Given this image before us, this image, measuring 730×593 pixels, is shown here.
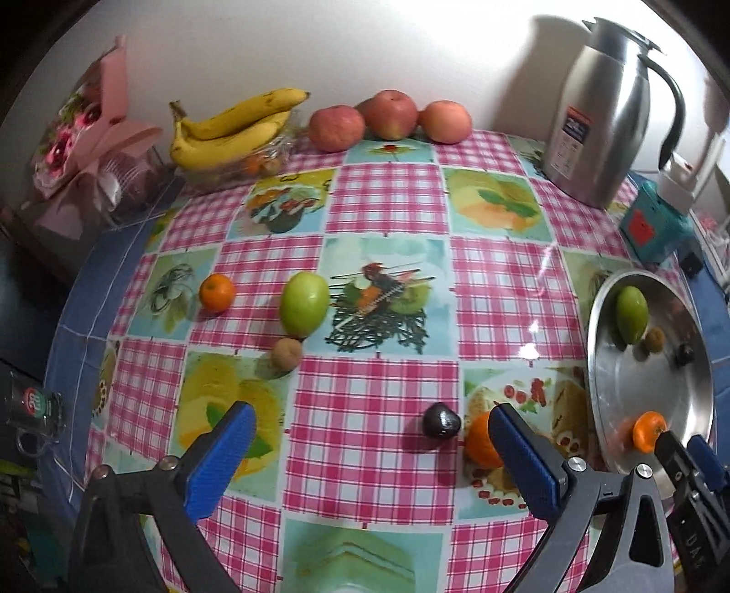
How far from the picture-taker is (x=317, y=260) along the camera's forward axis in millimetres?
257

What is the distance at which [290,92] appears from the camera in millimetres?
273

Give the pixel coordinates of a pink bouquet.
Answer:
[87, 137]

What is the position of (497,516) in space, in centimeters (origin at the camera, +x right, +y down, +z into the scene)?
(9.2, 14.0, 15.0)

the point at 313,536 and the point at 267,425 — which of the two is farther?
the point at 267,425

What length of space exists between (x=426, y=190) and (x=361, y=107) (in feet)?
0.637

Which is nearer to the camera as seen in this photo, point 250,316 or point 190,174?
point 250,316

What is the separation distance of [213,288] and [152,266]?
6.72 inches

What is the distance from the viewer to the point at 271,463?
0.598 ft

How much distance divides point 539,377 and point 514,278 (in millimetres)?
92

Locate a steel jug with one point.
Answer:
(607,110)

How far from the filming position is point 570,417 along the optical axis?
0.172 m

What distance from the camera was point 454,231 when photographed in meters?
0.256

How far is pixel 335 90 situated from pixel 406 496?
0.501m

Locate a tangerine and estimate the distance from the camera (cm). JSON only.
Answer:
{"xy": [482, 445], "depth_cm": 15.0}

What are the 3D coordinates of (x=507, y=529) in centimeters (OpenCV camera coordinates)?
(10.0, 15.1, 14.4)

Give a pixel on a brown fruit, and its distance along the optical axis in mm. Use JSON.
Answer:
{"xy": [286, 352], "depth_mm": 199}

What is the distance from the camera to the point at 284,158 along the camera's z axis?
1.062ft

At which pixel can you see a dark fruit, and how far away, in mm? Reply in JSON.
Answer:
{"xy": [440, 422], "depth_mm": 168}

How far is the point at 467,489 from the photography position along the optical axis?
0.534 ft

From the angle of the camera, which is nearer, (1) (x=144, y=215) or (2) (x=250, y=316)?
(2) (x=250, y=316)

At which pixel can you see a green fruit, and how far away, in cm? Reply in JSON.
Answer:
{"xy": [305, 304], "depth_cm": 20.0}

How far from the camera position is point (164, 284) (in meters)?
0.271
